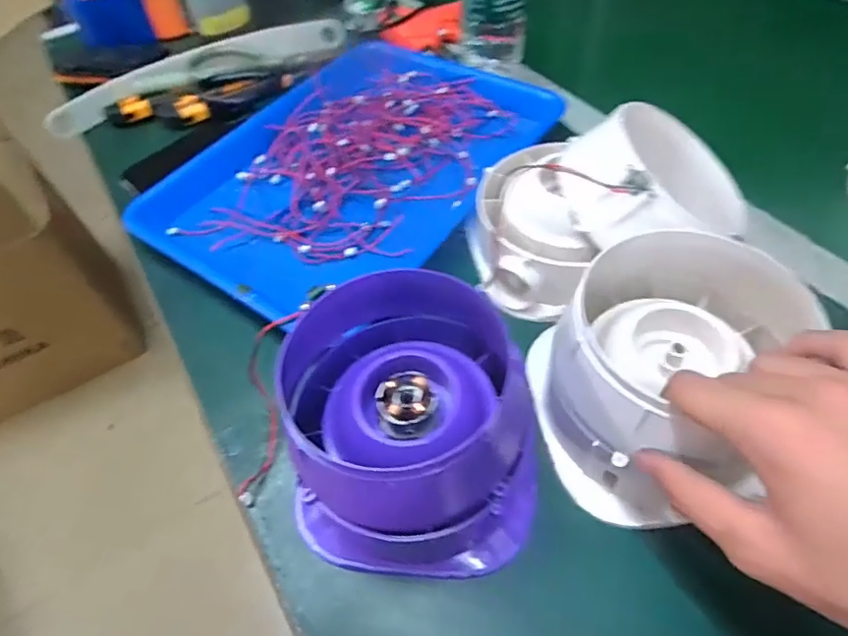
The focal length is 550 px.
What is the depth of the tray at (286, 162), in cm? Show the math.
Edge pixels: (124, 222), (562, 103)
Actual size ≈ 40.8 cm
Size in the image = √((562 − 124)² + (222 − 103)²) = 454 px
Distance from the camera = focal length × actual size / size in the image = 550 × 40.8 / 454 = 49.4 cm
